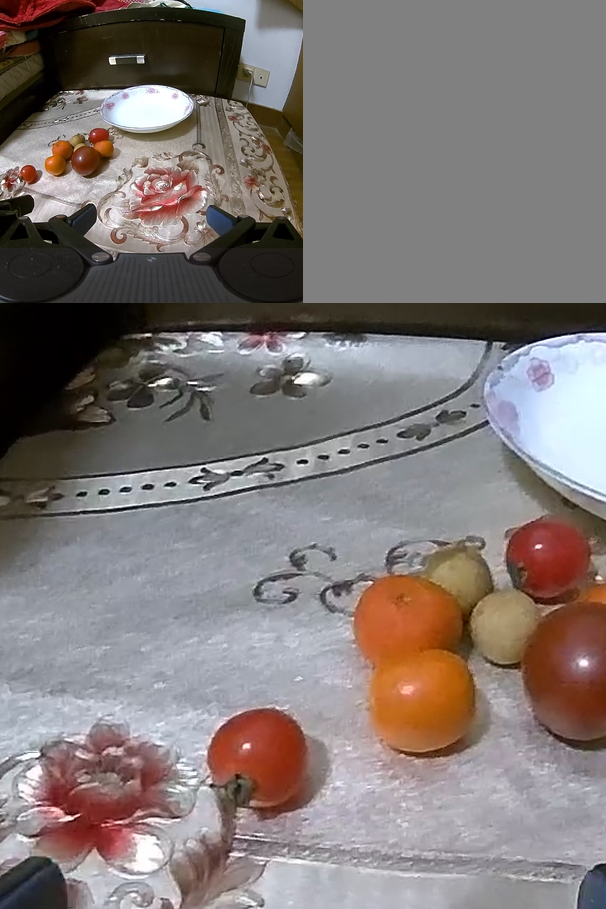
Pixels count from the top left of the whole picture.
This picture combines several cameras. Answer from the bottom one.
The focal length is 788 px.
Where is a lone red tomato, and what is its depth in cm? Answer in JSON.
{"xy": [259, 756], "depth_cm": 21.2}
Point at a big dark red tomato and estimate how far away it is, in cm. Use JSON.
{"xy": [586, 669], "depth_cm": 21.8}
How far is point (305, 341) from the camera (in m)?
0.42
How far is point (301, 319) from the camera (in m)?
0.43
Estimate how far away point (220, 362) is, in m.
0.42
